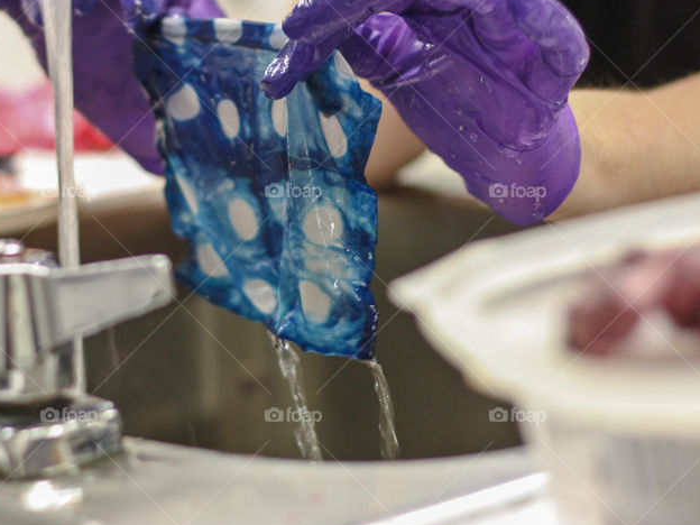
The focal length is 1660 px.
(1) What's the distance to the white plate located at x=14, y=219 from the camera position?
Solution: 111.4 centimetres
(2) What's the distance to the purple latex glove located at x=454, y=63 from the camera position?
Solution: 80.6 centimetres
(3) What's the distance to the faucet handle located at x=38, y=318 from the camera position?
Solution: 65.1 centimetres
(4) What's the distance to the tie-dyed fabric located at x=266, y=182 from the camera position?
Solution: 83.7 centimetres
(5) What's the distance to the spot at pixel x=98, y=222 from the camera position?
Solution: 114.0 centimetres
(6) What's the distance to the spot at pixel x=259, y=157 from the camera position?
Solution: 83.7 centimetres
